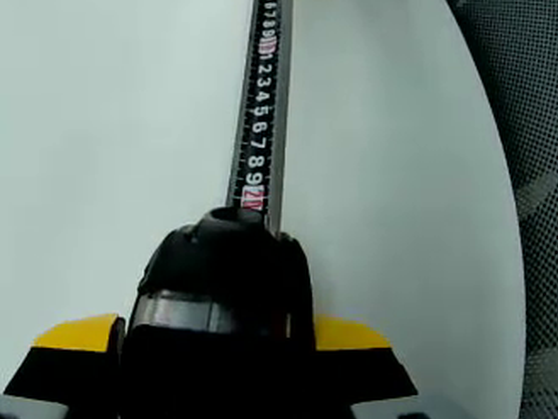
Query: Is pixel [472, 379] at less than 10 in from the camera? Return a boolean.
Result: True
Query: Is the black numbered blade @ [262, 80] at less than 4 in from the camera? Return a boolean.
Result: False
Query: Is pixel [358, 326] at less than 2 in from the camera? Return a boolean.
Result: False
